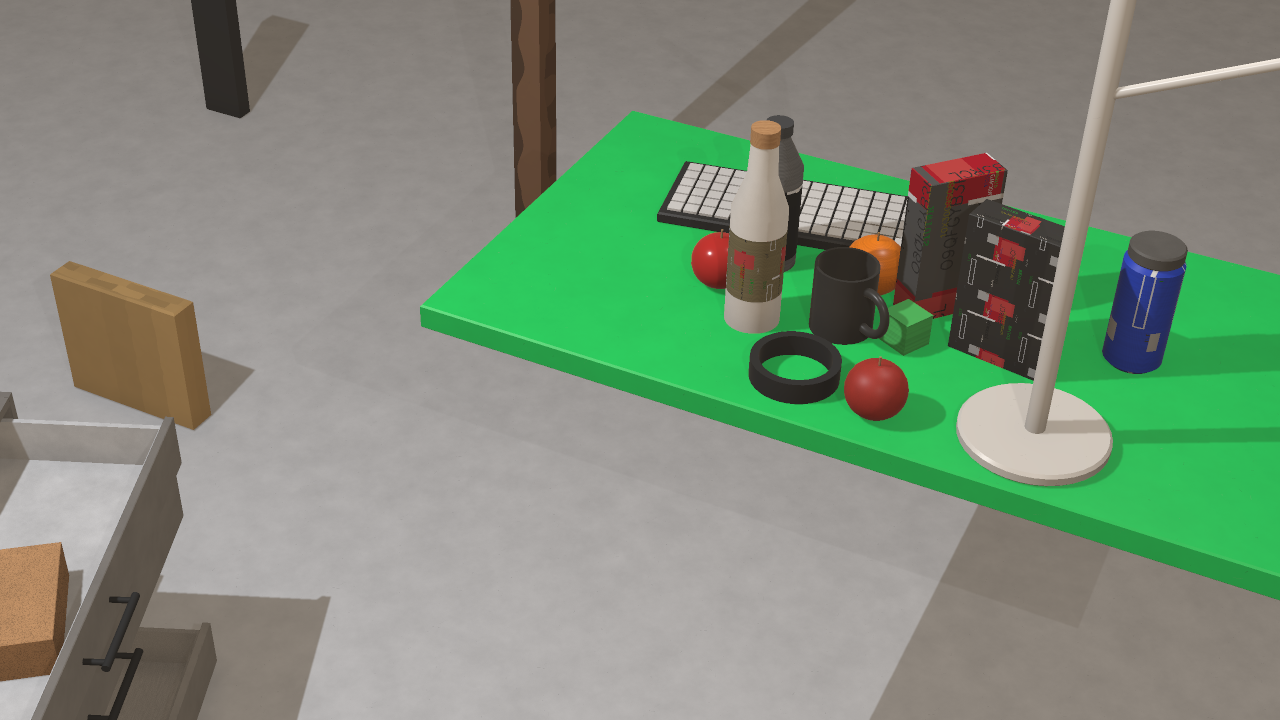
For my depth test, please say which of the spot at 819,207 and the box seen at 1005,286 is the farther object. Farther: the spot at 819,207
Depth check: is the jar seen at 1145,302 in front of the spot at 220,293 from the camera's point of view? yes
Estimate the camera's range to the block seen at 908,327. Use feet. Close to 6 feet.
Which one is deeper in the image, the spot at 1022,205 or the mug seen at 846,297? The spot at 1022,205 is further.
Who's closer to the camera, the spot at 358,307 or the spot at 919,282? Looks like the spot at 919,282.
